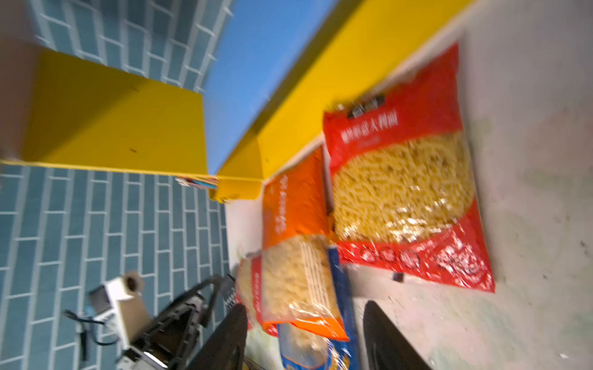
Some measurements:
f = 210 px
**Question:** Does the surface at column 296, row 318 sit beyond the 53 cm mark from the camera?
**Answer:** no

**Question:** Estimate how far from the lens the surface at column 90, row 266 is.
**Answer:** 57.1 cm

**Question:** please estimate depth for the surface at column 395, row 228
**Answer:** 23.9 cm

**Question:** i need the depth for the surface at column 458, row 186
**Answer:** 19.8 cm

